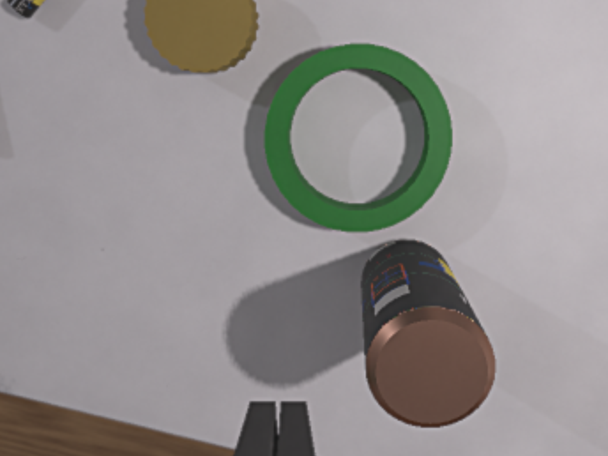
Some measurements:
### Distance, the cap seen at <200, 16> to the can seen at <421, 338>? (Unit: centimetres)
20.3 cm

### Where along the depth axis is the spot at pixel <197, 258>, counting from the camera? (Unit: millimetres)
413 mm

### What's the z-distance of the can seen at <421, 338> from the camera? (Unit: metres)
0.273 m

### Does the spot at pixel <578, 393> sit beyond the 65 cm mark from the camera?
no

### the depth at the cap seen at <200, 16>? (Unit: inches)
14.1 in

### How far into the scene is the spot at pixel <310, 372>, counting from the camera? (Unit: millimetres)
423 mm

